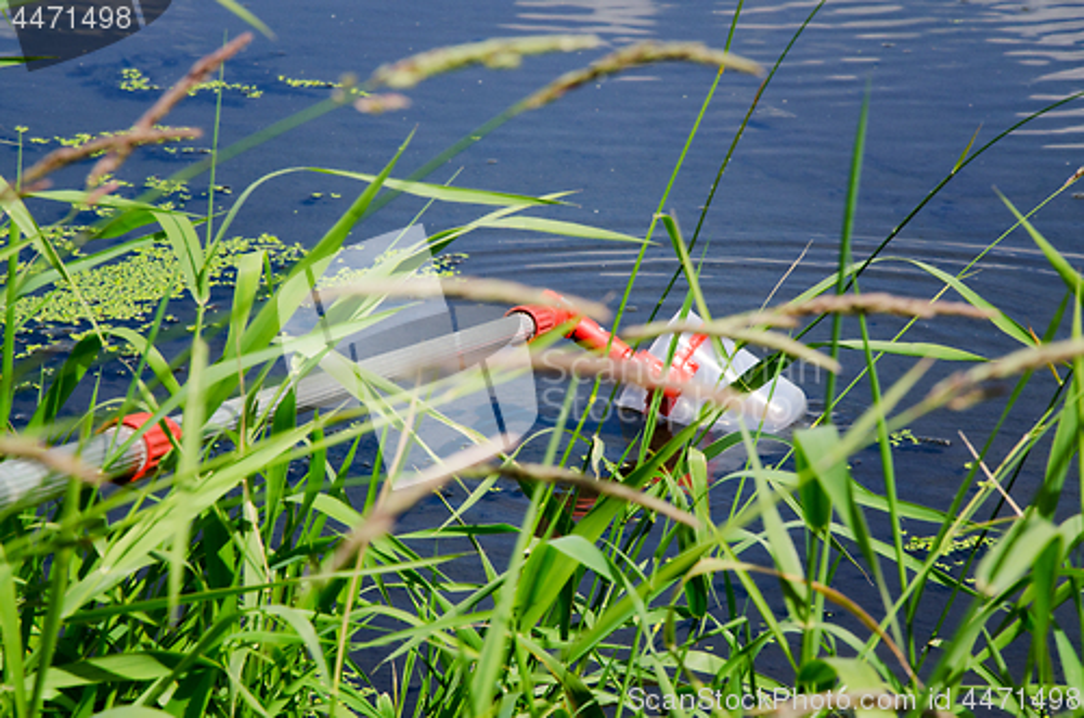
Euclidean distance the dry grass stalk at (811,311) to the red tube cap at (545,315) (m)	0.53
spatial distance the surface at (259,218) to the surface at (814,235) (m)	0.70
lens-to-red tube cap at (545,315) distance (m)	0.92
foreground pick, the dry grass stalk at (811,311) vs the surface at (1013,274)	dry grass stalk at (811,311)
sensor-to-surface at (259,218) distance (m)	1.31
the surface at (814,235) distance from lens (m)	1.30
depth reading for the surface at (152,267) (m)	1.20
